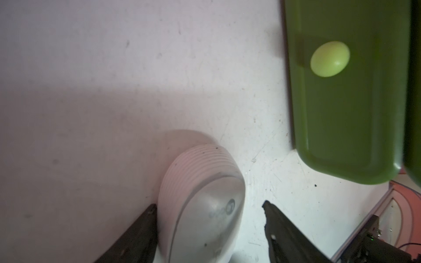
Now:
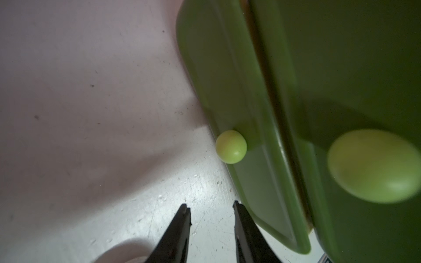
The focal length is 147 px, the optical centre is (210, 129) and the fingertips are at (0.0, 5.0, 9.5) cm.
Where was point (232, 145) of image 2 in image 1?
[334, 53]
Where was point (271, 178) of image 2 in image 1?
[372, 91]
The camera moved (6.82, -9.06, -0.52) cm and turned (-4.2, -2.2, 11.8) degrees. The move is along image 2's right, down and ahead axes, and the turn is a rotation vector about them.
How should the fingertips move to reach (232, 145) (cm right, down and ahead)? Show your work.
Same point in image 1: (334, 53)
Lens distortion: small
Corrected for the turn = (334, 53) rotated by (4.2, 2.2, -11.8) degrees = (329, 9)
Shift in y = 9 − 145 = -136 px
Pixels from centre = 9 − 129 = -120 px
Depth = (focal length × move down − pixels from centre × move ahead) ÷ shift = (147 × (-9.06) − (-120) × (-0.52)) ÷ (-136) = (-1331.82 − 62.4) ÷ (-136) = -1394.22 ÷ (-136) = 10.3 cm
Right of the camera = (x − centre x) × depth ÷ focal length = (232 − 210) × 10.3 ÷ 147 = 1.5 cm
Down from the camera = (y − centre y) × depth ÷ focal length = (145 − 129) × 10.3 ÷ 147 = 1.1 cm
From the fingertips = (right, down, depth) − fingertips = (1.5, 1.1, 10.3) − (0.0, 5.0, 9.5) = (1.5, -3.9, 0.8) cm
Between the fingers? no
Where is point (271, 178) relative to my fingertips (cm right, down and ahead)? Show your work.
Same point in image 1: (372, 91)
Lens distortion: small
Corrected for the turn = (372, 91) rotated by (4.2, 2.2, -11.8) degrees = (377, 42)
Shift in y = 42 − 178 = -136 px
Pixels from centre = 42 − 129 = -87 px
Depth = (focal length × move down − pixels from centre × move ahead) ÷ shift = (147 × (-9.06) − (-87) × (-0.52)) ÷ (-136) = (-1331.82 − 45.24) ÷ (-136) = -1377.06 ÷ (-136) = 10.1 cm
Right of the camera ≈ 4.1 cm
Down from the camera ≈ 3.2 cm
From the fingertips = (right, down, depth) − fingertips = (4.1, 3.2, 10.1) − (0.0, 5.0, 9.5) = (4.1, -1.8, 0.6) cm
Between the fingers? maybe
